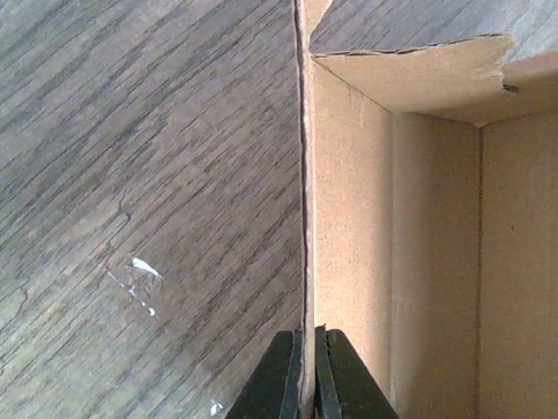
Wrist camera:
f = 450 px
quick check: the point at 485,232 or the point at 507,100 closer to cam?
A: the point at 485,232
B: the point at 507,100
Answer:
B
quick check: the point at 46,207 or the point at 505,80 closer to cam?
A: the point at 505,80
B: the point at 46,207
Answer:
A
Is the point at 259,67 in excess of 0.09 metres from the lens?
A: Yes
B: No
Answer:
A
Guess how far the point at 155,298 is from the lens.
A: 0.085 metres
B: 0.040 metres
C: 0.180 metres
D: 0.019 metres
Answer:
C
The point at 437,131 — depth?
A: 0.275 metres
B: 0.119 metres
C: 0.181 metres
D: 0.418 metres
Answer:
C
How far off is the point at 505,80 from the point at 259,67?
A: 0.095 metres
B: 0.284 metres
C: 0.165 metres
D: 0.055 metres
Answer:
A
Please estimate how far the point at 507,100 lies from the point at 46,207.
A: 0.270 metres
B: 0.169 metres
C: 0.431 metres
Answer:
B
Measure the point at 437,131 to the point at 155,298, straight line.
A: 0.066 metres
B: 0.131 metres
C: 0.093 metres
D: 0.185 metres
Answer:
B
